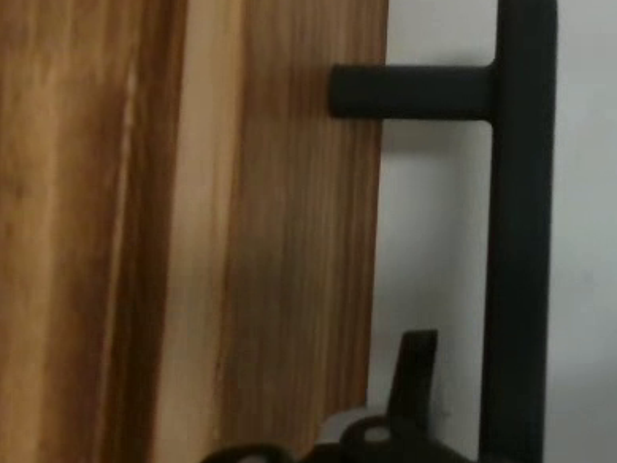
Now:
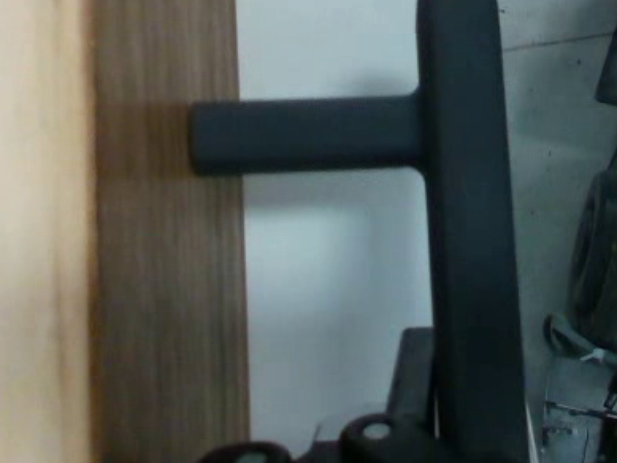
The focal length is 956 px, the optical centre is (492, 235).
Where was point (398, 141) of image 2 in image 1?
moved
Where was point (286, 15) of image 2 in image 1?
out of view
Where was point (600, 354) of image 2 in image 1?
out of view
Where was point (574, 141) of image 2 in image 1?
out of view
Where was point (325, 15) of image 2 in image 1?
out of view
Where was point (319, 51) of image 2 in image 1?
out of view
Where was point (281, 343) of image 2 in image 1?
out of view
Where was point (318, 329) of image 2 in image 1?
out of view
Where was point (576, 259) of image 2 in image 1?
out of view
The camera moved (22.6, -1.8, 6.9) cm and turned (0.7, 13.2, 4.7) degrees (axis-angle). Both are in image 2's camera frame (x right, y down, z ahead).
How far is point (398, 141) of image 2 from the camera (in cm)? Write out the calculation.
Same point in image 1: it moved, so can't triangulate
Depth ≈ 17.4 cm
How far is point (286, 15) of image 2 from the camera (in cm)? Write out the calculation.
Same point in image 1: out of view, so can't triangulate
Depth ≈ 24.1 cm
